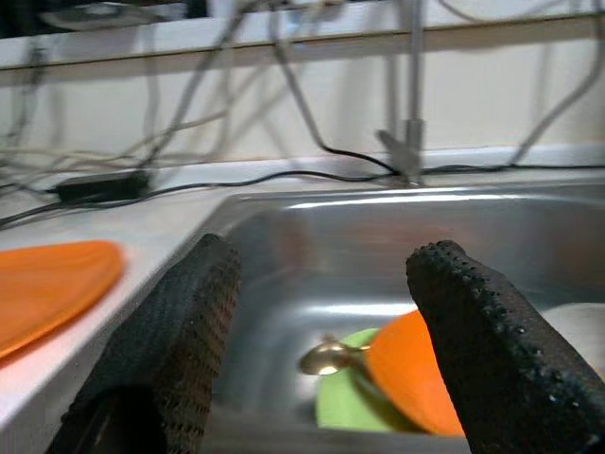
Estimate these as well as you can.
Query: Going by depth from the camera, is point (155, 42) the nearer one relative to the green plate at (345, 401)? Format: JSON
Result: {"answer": false}
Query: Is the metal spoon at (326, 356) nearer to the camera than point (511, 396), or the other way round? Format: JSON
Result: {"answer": "point (511, 396)"}
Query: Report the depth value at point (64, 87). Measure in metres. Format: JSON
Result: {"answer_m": 0.593}
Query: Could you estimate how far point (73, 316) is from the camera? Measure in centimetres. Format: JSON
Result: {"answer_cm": 27.1}
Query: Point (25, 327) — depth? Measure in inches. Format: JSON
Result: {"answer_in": 10.0}
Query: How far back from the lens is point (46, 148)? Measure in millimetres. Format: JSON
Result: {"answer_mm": 626}
